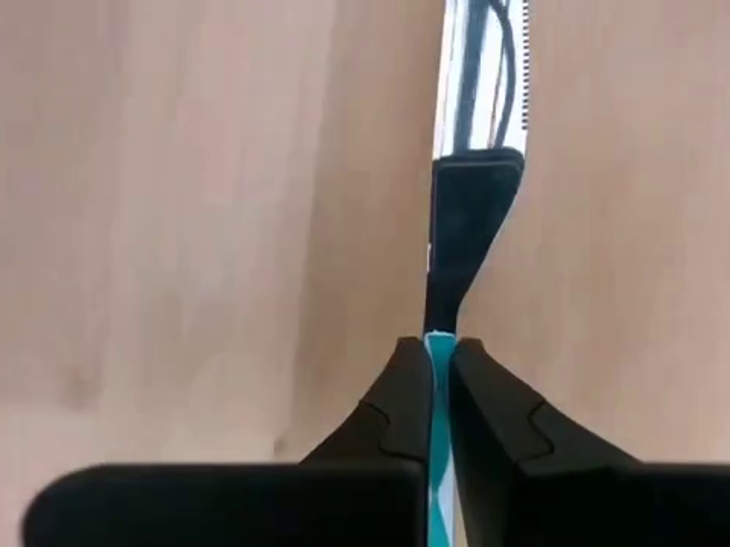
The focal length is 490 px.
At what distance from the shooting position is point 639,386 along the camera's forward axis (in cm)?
13.0

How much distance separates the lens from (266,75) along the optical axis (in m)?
0.117

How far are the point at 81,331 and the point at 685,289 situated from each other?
0.154m

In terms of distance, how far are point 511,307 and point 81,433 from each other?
0.362 feet

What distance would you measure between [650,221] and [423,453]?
10.2 centimetres

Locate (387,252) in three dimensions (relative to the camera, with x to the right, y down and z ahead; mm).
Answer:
(6, -5, 122)

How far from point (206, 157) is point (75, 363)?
0.058 metres

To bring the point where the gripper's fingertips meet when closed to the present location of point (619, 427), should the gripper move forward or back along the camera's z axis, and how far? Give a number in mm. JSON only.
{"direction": "forward", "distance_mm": 22}

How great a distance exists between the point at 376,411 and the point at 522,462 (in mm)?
22

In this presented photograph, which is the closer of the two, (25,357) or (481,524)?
(481,524)

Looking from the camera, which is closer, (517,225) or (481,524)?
(481,524)

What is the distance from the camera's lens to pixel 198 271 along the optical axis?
120 millimetres

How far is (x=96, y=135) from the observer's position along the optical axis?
0.380 feet

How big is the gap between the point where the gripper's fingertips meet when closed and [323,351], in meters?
0.032

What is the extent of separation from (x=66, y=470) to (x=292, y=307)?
0.067 m

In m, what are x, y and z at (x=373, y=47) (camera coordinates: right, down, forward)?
(0.002, -0.054, 0.117)

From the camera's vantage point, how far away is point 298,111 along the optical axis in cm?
11.8

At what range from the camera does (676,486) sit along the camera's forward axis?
33 mm

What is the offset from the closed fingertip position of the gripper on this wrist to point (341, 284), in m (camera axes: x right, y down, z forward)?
(-0.023, -0.017, 0.014)

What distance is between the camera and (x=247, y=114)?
11.7cm

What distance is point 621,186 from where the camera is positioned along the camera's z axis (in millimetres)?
124

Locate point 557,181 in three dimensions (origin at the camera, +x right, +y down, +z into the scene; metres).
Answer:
(0.049, -0.024, 0.123)

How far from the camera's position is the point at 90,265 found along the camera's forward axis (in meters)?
0.118

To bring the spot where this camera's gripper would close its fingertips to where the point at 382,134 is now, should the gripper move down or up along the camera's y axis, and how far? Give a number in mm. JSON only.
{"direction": "up", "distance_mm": 54}
